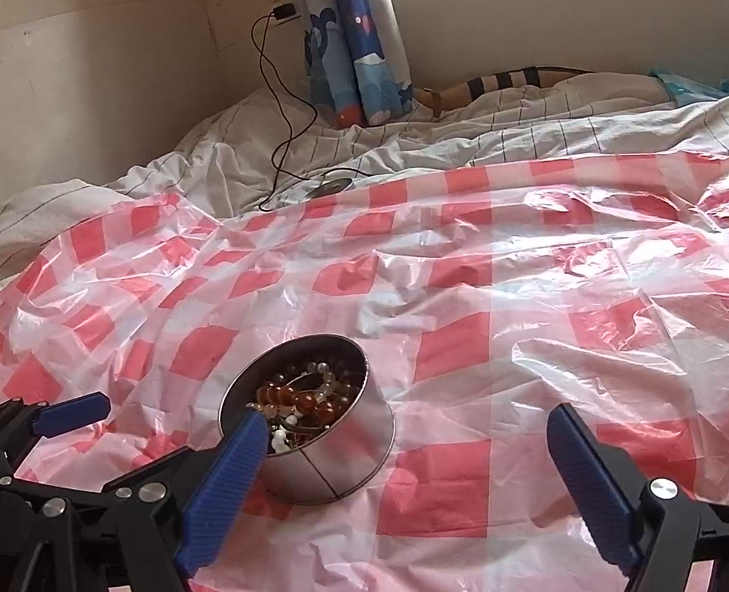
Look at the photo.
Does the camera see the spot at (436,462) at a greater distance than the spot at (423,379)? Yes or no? No
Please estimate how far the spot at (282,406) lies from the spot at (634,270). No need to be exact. About 29 cm
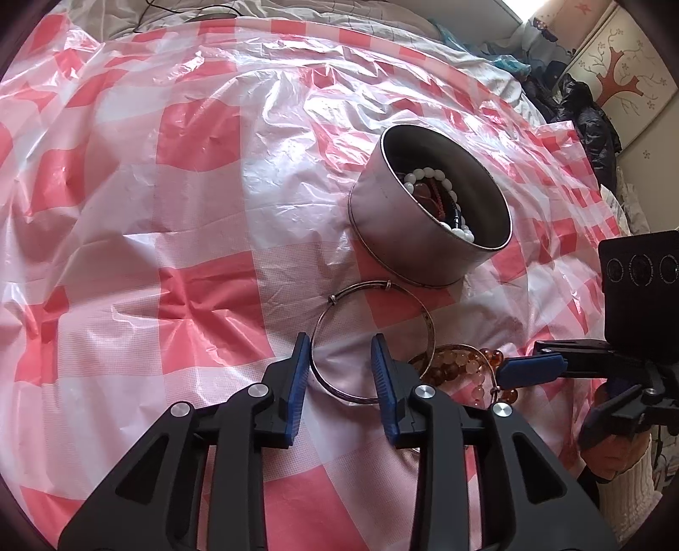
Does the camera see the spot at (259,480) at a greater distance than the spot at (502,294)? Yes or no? No
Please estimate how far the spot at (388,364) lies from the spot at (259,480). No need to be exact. About 6 cm
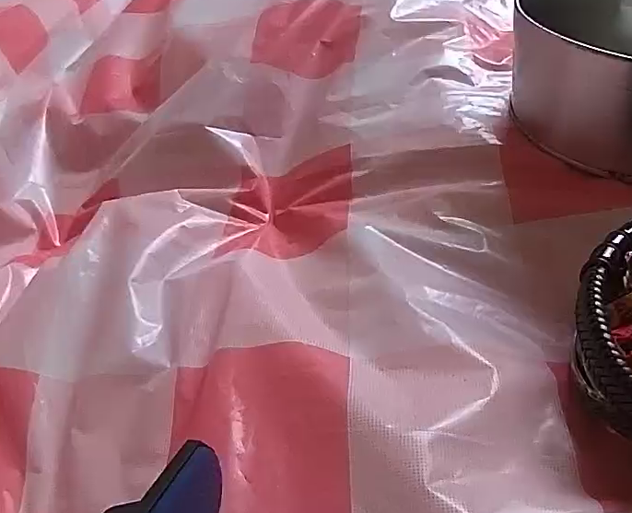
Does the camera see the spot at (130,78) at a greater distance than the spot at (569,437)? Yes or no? Yes
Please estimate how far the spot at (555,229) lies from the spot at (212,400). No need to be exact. About 12 cm
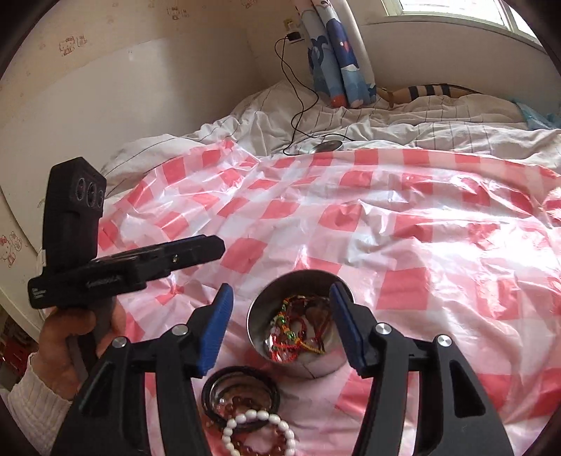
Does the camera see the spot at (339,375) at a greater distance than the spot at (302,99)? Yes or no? No
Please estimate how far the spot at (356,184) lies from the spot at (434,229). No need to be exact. About 17 cm
